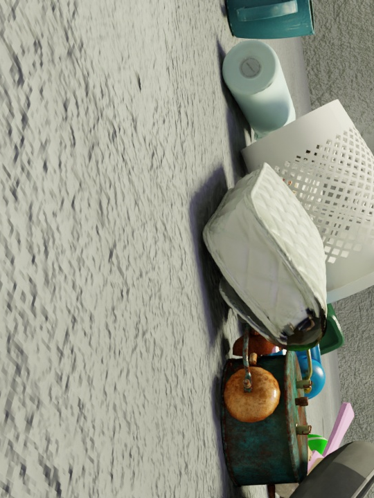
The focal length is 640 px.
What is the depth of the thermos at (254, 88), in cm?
80.0
